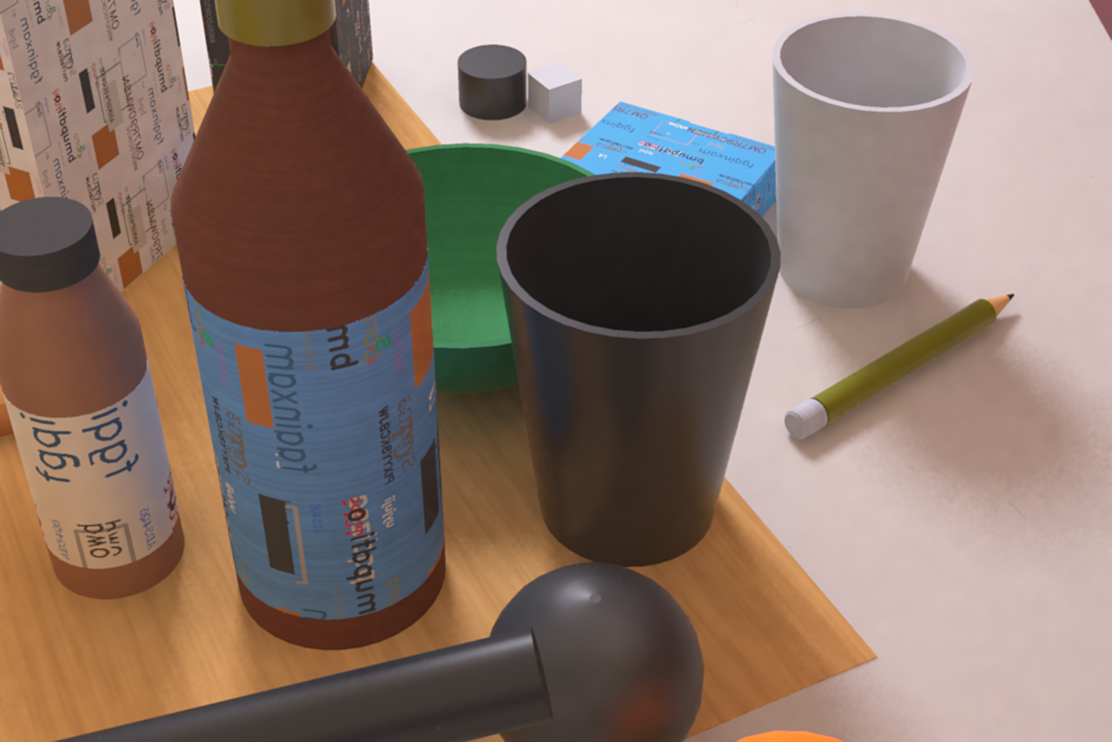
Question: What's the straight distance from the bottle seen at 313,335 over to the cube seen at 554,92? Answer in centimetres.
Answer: 35.1

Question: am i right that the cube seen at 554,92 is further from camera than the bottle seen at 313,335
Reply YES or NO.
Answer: YES

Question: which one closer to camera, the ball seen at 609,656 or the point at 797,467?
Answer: ball seen at 609,656

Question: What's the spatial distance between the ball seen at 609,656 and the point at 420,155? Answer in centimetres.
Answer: 28.4

